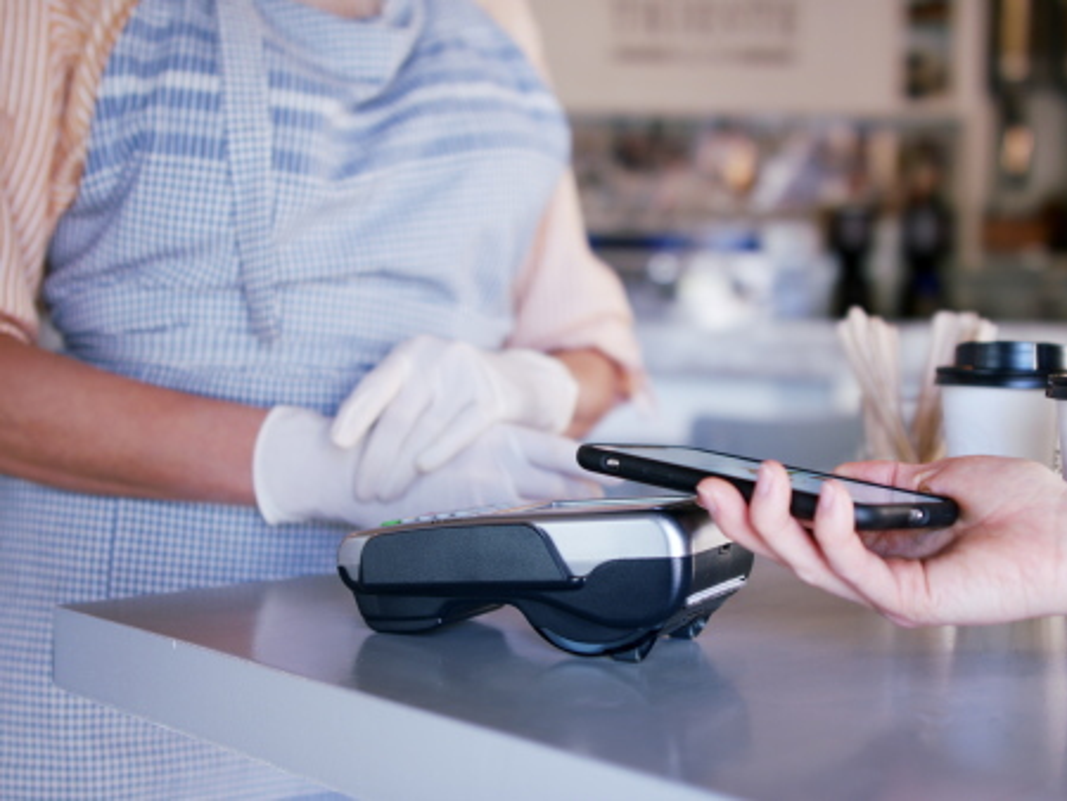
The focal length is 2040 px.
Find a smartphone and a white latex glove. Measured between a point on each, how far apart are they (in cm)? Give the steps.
Smartphone: pixel (745, 479), depth ≈ 83.0 cm
White latex glove: pixel (444, 489), depth ≈ 115.5 cm
Difference in the image plane ≈ 16.6 cm
Depth difference = 115.5 - 83.0 = 32.5 cm
Straight-line distance = sqrt(difference in the image plane^2 + depth difference^2) = sqrt(16.6^2 + 32.5^2) = 36.5 cm
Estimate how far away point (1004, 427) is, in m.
1.040
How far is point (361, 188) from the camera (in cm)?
125.7
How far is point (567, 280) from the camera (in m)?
1.499
